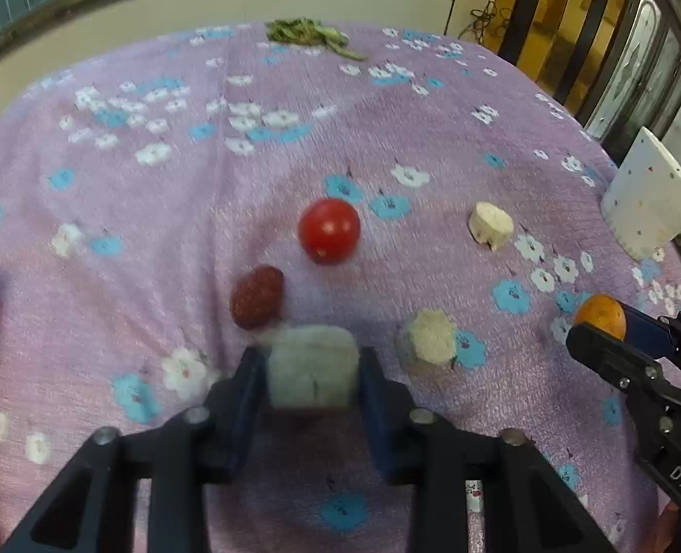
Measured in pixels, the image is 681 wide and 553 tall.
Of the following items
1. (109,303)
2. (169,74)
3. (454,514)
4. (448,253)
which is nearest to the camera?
(454,514)

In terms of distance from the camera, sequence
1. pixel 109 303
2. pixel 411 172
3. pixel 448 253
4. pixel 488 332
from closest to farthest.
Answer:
pixel 109 303
pixel 488 332
pixel 448 253
pixel 411 172

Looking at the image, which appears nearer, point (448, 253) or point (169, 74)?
point (448, 253)

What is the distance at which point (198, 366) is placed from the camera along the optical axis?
116 mm

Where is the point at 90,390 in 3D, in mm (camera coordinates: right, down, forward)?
(-110, 53, 101)

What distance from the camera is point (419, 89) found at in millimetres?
280

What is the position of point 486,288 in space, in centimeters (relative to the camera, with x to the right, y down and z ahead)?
(8.1, 0.7, 16.0)

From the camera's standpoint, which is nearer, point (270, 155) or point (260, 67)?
point (270, 155)

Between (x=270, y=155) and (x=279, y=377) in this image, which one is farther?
(x=270, y=155)

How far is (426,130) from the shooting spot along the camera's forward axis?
9.25 inches

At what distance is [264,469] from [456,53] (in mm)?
577

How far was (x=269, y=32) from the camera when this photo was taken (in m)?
0.32

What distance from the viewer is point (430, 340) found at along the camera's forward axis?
4.81 inches

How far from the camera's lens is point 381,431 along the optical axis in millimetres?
76

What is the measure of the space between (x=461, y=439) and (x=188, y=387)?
0.336 ft

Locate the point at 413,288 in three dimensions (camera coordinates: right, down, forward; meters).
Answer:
(0.036, 0.006, 0.153)

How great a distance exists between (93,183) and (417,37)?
1.718 ft

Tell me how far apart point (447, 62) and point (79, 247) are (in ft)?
1.58

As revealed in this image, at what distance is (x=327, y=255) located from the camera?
14.1cm

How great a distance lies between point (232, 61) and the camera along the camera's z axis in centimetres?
27.6

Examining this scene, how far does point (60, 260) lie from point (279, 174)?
144 mm

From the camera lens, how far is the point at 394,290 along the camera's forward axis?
5.92 inches

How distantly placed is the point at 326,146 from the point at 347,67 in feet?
0.54
